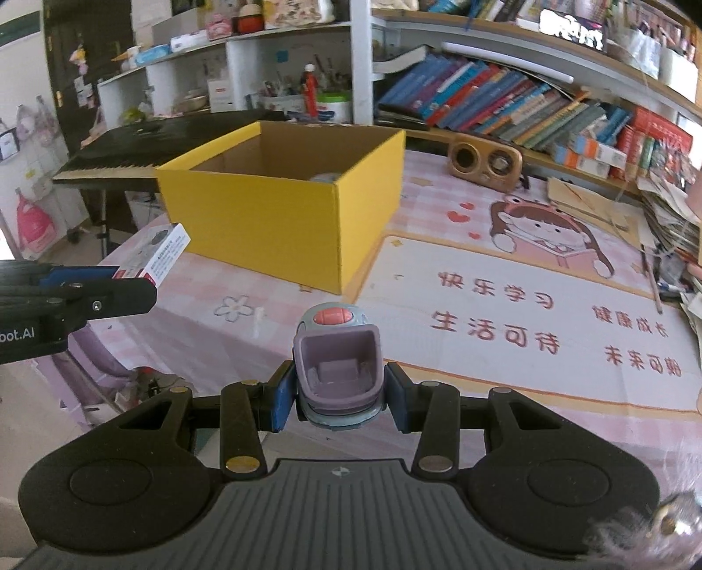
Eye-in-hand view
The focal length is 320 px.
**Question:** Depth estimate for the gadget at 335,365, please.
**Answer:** 4.9 in

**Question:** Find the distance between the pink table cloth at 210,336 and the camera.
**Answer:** 12.0 in

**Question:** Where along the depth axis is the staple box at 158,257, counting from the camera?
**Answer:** 6.6 in

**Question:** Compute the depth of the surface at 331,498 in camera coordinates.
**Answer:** 1.9 in

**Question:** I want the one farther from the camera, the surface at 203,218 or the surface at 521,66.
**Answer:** The surface at 521,66

